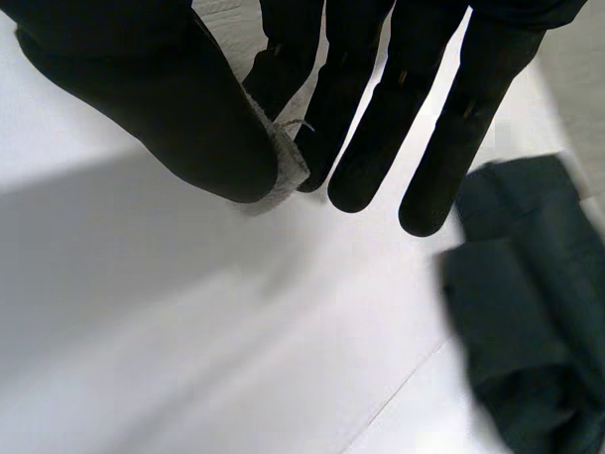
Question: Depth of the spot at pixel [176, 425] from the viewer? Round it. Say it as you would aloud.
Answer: Eighteen centimetres

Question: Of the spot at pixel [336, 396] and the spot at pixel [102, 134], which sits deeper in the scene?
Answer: The spot at pixel [336, 396]

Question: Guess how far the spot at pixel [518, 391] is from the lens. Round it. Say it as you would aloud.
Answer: Thirty centimetres

